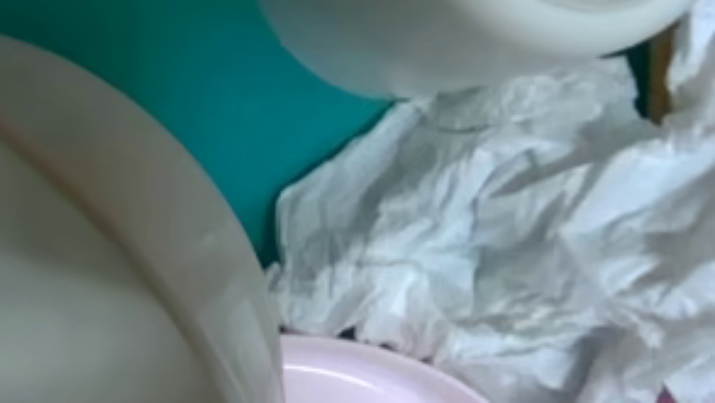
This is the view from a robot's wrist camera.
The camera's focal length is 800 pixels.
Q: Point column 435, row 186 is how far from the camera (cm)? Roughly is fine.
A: Its depth is about 18 cm.
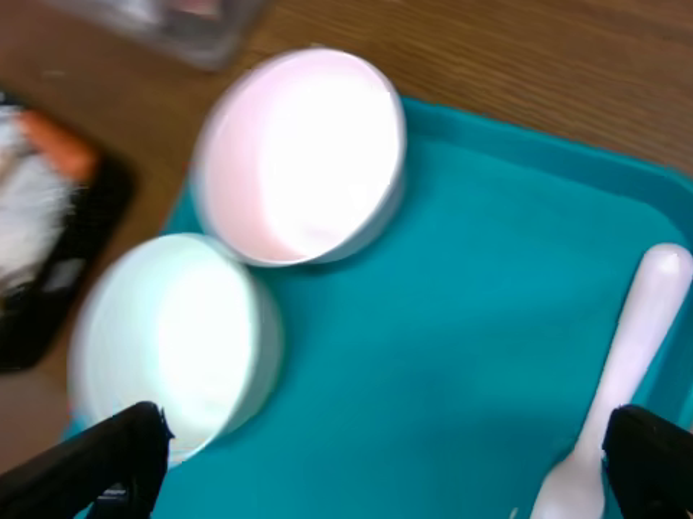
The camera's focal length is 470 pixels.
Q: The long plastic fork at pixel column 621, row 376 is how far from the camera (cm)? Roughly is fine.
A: Its depth is about 20 cm.
